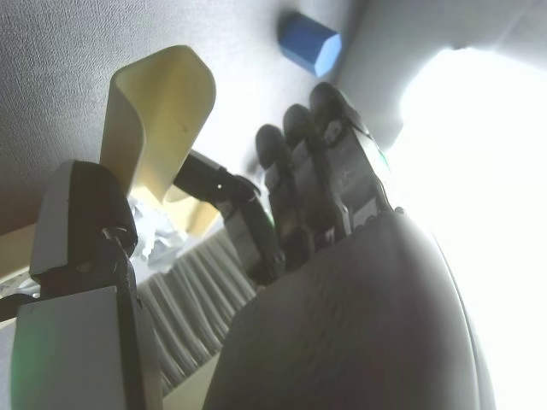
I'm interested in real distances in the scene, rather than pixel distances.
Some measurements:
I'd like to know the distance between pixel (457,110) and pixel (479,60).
roughly 4.7 centimetres
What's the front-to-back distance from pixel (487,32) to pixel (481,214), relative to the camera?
roughly 10.2 centimetres
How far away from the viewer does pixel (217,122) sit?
roughly 21.6 centimetres
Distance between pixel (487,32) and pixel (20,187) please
roughly 33.3 centimetres
